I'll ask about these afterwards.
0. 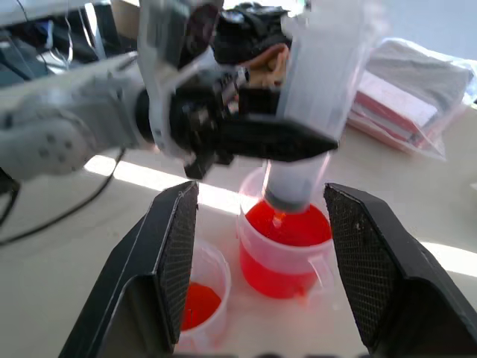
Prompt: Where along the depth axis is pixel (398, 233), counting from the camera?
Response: 6.6cm

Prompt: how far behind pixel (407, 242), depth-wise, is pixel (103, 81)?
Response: 14.7cm

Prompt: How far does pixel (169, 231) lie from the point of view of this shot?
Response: 6.8cm

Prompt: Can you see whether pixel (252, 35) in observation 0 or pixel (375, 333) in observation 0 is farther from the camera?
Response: pixel (252, 35) in observation 0

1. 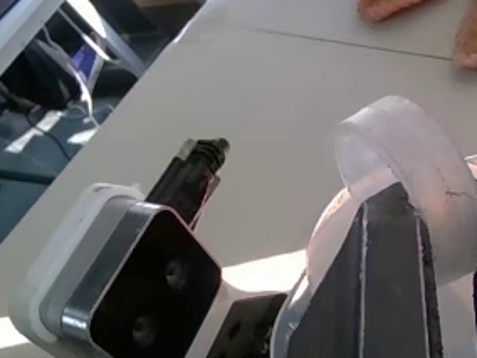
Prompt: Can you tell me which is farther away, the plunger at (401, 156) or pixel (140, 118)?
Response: pixel (140, 118)

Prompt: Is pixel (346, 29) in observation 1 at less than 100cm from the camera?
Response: yes

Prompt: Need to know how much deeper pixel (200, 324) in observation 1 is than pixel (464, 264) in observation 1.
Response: 11.2cm

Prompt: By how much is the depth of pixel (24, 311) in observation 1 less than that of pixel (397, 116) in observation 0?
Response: 24.7cm

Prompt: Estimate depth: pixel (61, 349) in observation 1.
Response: 17.9cm

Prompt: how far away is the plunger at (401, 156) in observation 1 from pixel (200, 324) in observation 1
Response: 12.2cm

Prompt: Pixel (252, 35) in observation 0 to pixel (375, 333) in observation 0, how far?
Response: 61.2cm

